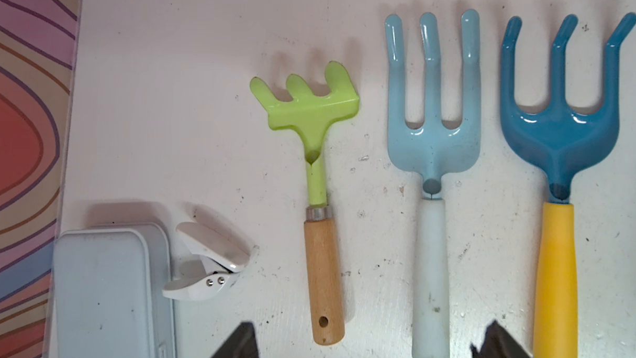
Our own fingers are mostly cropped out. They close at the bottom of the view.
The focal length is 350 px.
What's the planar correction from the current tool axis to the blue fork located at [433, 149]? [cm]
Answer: right 4.7; down 2.4
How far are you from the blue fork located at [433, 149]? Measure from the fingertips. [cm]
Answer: 16.3
